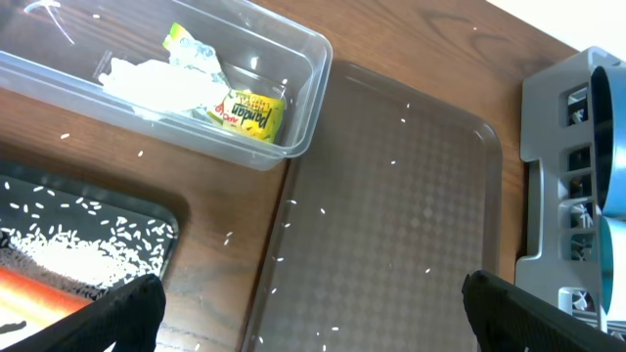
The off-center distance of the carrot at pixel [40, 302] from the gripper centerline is 21.6 cm left.
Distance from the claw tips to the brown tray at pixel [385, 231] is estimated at 30.4 cm.
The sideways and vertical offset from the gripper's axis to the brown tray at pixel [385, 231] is 8.5 cm right and 15.7 cm down.
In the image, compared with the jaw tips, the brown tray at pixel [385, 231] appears higher.
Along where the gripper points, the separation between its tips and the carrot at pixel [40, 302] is 10.7 cm.
